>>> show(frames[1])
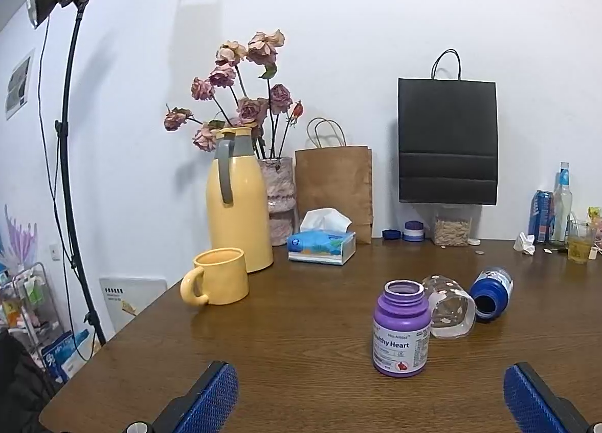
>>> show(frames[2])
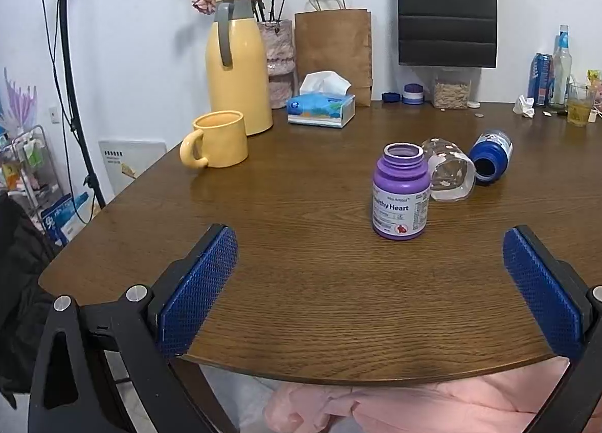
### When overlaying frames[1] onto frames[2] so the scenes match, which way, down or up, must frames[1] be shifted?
Up

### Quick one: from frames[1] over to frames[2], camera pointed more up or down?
Down

